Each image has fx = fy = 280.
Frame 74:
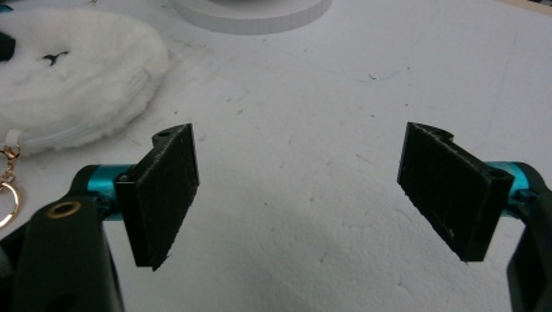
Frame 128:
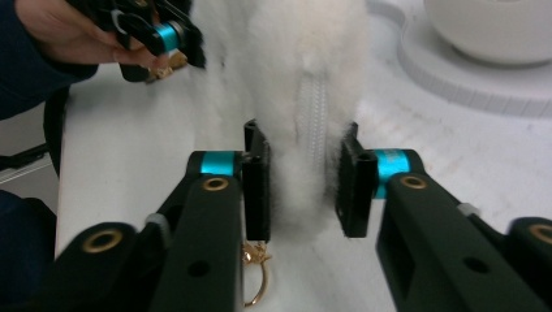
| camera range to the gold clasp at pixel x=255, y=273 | 15 cm |
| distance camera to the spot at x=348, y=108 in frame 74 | 20 cm |
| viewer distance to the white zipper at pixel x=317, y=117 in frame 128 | 9 cm |
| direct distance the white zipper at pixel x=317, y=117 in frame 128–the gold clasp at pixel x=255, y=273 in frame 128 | 10 cm |
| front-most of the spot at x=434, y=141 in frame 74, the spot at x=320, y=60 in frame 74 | The spot at x=434, y=141 in frame 74 |
